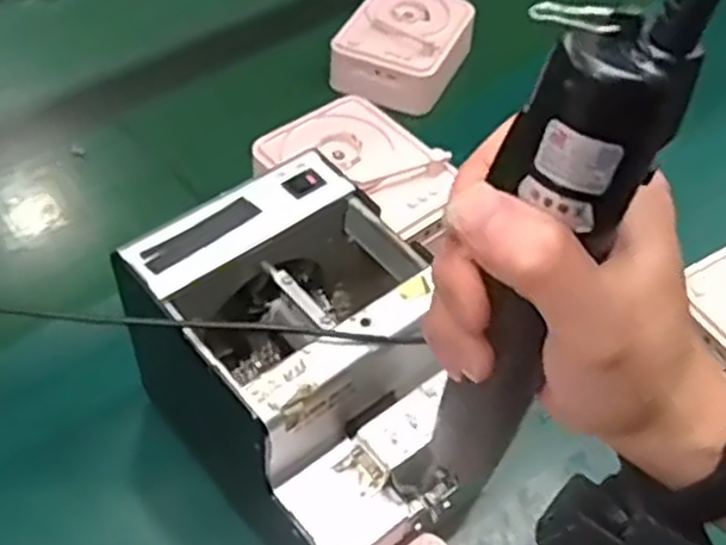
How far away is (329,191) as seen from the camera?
43.1cm

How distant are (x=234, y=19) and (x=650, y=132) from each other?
81.0 cm

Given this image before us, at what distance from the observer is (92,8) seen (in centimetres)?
86.9

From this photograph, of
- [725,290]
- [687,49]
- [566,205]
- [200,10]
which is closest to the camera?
[687,49]

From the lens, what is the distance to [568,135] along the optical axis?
21.7cm

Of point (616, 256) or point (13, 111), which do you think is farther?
point (13, 111)

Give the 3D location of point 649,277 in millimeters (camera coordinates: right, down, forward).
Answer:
(89, 2, 253)

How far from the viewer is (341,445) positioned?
40.7 centimetres

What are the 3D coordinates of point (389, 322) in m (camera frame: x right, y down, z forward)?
(0.012, 0.024, 0.378)

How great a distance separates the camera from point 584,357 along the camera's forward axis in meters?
0.239

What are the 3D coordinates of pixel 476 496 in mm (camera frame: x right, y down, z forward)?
(71, 140, 491)

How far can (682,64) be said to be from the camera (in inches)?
8.11

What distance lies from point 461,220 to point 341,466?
0.206 m

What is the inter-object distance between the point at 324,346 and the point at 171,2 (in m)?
0.666

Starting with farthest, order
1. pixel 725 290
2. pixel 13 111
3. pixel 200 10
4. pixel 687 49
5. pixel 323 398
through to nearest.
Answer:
pixel 200 10 > pixel 13 111 > pixel 725 290 > pixel 323 398 > pixel 687 49

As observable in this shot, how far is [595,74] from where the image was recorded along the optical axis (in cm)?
20.7

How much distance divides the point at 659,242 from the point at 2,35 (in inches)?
29.43

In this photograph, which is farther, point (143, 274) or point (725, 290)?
point (725, 290)

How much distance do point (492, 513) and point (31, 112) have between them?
2.088 feet

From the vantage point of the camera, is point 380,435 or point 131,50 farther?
point 131,50

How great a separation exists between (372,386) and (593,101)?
258 mm

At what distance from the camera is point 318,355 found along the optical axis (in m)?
0.366

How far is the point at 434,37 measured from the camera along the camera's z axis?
2.337ft
